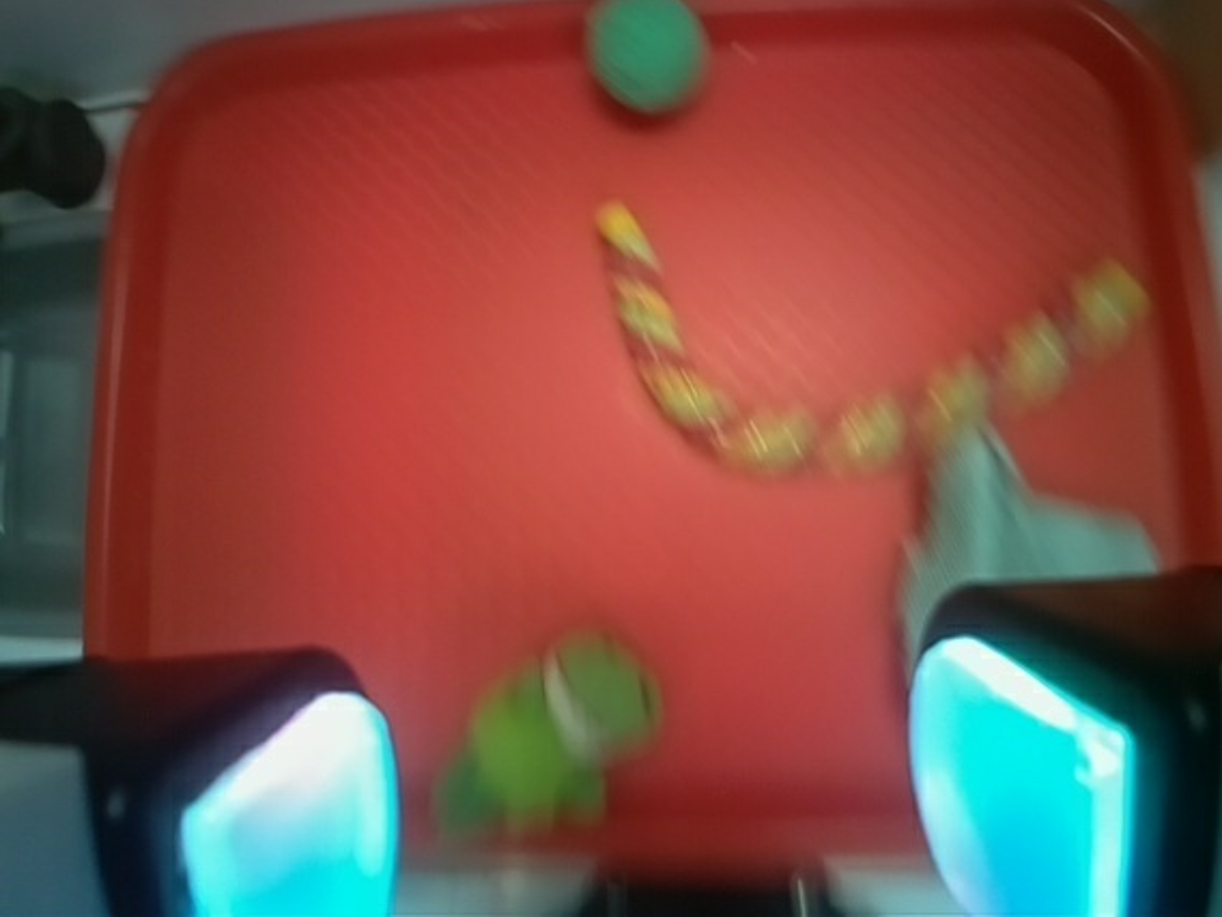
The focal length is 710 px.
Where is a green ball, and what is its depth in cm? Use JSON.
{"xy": [648, 44], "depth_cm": 26.9}
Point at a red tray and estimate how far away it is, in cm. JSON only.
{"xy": [384, 444], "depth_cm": 27.9}
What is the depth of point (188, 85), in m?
0.299
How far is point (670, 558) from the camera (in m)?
0.263
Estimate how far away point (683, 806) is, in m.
0.248
